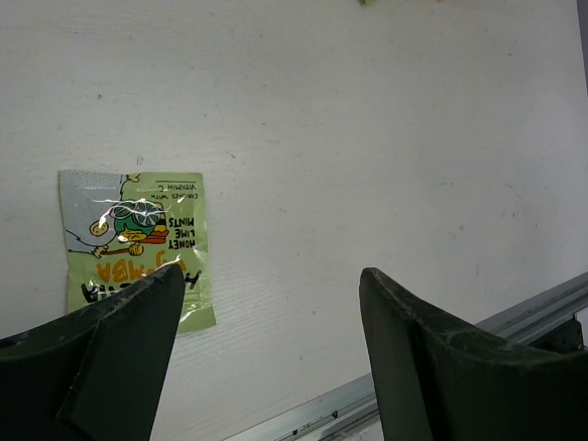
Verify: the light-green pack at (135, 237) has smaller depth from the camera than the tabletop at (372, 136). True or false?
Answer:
true
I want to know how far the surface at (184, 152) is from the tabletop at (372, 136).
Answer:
0.176 m
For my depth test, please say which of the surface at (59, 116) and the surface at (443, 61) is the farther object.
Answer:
the surface at (443, 61)
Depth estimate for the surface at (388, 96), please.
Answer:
0.378 m
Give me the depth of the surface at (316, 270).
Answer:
0.325 m
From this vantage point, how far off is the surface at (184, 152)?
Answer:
0.273 m
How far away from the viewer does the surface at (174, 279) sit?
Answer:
0.139 m
